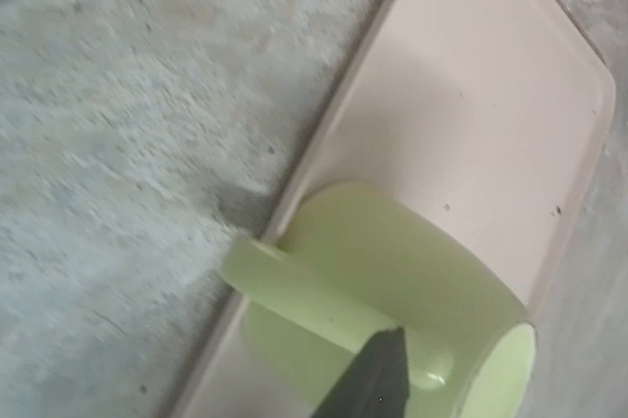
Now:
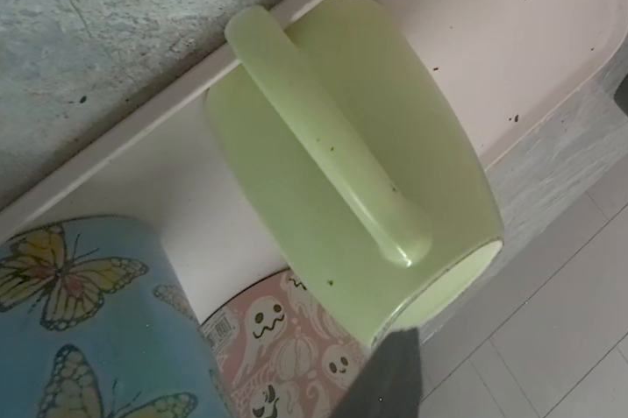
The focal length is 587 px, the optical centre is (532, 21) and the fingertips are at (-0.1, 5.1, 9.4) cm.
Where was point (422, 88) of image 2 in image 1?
[417, 230]
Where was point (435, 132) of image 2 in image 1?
[438, 261]
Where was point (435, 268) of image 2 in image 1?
[465, 375]
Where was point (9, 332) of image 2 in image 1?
out of view
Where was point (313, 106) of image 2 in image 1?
[306, 294]
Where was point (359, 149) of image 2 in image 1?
[358, 309]
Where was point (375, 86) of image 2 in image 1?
[367, 250]
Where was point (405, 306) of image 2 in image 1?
out of view
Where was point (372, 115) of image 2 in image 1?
[370, 275]
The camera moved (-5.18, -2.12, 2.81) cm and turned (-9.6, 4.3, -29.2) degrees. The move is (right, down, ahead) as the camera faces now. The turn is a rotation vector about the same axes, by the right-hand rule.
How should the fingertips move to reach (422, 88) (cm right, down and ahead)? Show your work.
Same point in image 1: (417, 230)
Lens distortion: small
Without the rotation = (417, 230) rotated by (9.6, -4.3, 29.2) degrees = (314, 41)
Parallax in x = 314 - 422 = -108 px
Pixels from centre = 314 - 532 = -218 px
Depth = (focal length · move right - pixels from centre · move ahead) / parallax = (587 · (-5.18) - (-218) · 2.81) / (-108) = (-3040.66 - (-612.58)) / (-108) = -2428.08 / (-108) = 22.5 cm
Right of the camera ≈ -4.2 cm
Down from the camera ≈ 2.4 cm
From the fingertips = (right, down, depth) - fingertips = (-4.2, 2.4, 22.5) - (-0.1, 5.1, 9.4) = (-4.1, -2.7, 13.1) cm
If I closed now, would that point be between the fingertips? no
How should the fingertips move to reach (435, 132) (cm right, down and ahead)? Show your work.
Same point in image 1: (438, 261)
Lens distortion: small
Without the rotation = (438, 261) rotated by (9.6, -4.3, 29.2) degrees = (320, 76)
Parallax in x = 320 - 435 = -115 px
Pixels from centre = 320 - 532 = -212 px
Depth = (focal length · move right - pixels from centre · move ahead) / parallax = (587 · (-5.18) - (-212) · 2.81) / (-115) = (-3040.66 - (-595.72)) / (-115) = -2444.94 / (-115) = 21.3 cm
Right of the camera ≈ -3.5 cm
Down from the camera ≈ 3.7 cm
From the fingertips = (right, down, depth) - fingertips = (-3.5, 3.7, 21.3) - (-0.1, 5.1, 9.4) = (-3.4, -1.4, 11.9) cm
If I closed now, would that point be between the fingertips? no
